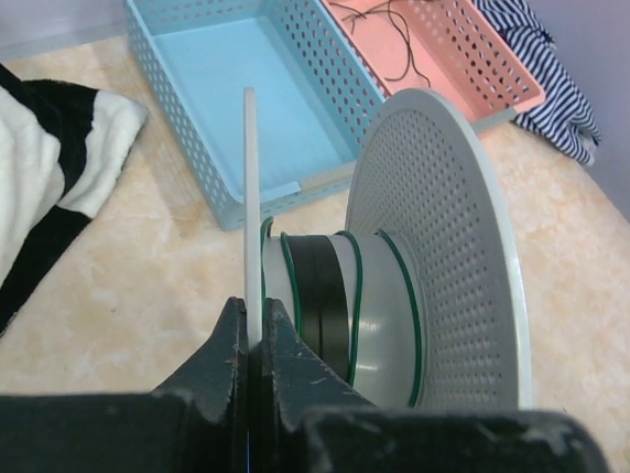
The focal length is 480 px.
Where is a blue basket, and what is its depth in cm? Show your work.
Location: (235, 39)
Edge pixels: (169, 118), (339, 33)
Size in pixels = sqrt((339 - 169)^2 + (118 - 33)^2) = 190 px
True size ≈ 21.6 cm
Depth = focal length * true size / size in pixels = 480 * 21.6 / 190 = 54.6 cm
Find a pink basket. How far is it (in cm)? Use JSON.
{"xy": [465, 58], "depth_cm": 64.0}
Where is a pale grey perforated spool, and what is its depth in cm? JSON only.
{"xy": [426, 196], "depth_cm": 16.2}
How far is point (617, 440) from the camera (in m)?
0.51
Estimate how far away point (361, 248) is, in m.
0.19
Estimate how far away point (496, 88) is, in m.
0.62
